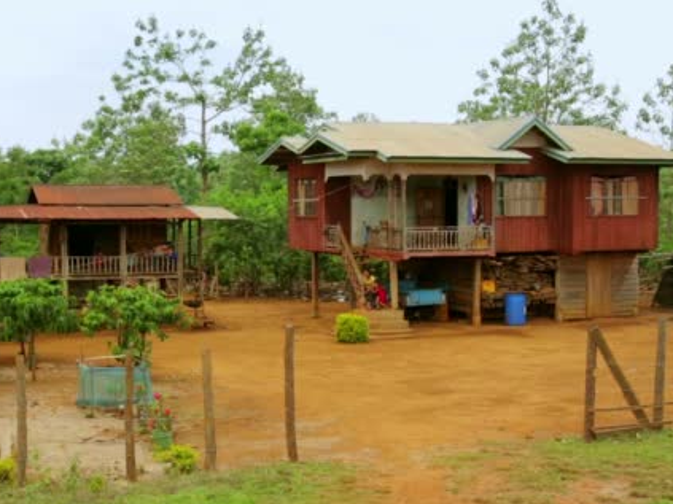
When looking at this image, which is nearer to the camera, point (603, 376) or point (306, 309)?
point (603, 376)

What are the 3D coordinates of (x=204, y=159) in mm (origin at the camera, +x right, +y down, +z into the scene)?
(-6321, -4417, 45721)

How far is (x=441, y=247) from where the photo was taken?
92.1ft

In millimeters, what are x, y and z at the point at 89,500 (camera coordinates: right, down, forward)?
(-2729, 2747, 10511)

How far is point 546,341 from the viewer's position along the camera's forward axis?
85.2 feet

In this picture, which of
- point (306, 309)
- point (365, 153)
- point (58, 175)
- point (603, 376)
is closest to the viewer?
point (603, 376)

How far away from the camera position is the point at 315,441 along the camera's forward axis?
14559 millimetres

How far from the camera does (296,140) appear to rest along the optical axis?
101 feet

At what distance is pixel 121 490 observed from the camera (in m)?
11.1

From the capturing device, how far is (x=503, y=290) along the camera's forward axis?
3008 centimetres

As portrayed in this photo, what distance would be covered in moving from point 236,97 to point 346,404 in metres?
31.3

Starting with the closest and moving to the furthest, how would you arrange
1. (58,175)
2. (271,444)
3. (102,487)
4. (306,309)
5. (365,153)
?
(102,487) → (271,444) → (365,153) → (306,309) → (58,175)

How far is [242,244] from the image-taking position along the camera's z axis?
37621mm

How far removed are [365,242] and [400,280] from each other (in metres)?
2.59

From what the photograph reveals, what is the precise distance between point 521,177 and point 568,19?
17761 mm

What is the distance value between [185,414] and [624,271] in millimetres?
18794

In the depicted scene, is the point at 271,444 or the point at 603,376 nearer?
the point at 271,444

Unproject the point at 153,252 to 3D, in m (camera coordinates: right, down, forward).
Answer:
(-5.91, 0.00, 30.79)

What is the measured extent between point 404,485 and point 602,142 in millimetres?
22293

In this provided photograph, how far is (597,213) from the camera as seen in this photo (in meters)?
29.8

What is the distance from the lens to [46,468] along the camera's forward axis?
12569mm

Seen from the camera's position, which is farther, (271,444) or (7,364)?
(7,364)

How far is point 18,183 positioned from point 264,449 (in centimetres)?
2958
